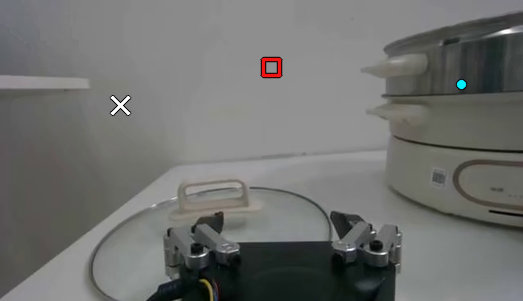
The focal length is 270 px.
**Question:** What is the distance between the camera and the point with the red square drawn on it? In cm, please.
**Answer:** 65.2 centimeters

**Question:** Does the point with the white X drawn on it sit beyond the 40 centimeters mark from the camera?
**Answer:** yes

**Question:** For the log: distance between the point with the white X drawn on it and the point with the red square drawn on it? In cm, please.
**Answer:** 38.4 centimeters

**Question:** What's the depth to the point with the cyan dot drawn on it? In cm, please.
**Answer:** 29.1 centimeters

